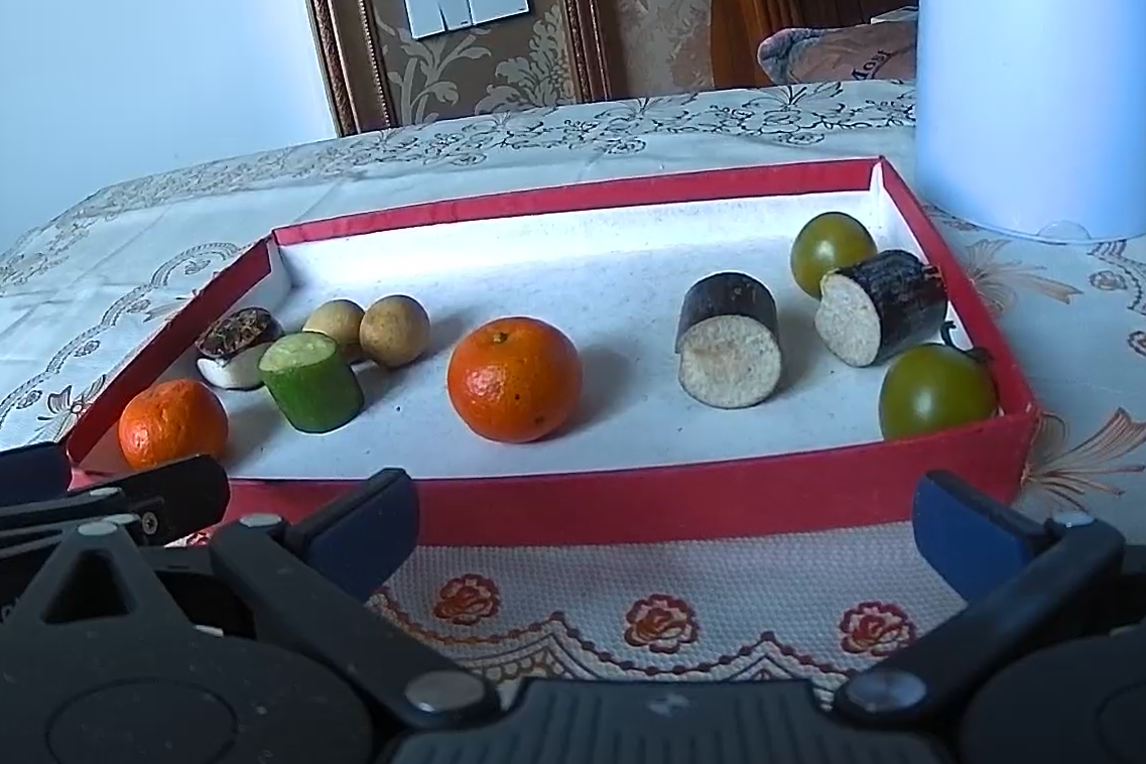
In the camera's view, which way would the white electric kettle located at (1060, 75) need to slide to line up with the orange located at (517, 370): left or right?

left

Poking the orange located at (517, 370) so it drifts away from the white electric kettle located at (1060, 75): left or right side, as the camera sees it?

right

